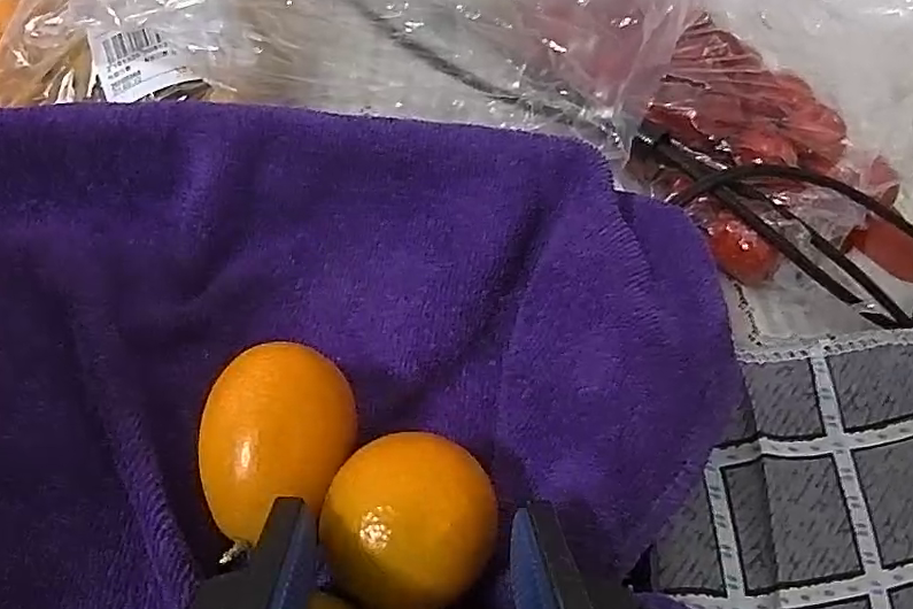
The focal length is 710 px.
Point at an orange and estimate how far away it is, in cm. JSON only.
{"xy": [409, 522], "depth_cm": 11.7}
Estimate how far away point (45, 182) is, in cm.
18.5
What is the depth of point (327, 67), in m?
0.210
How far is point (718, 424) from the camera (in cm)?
13.4
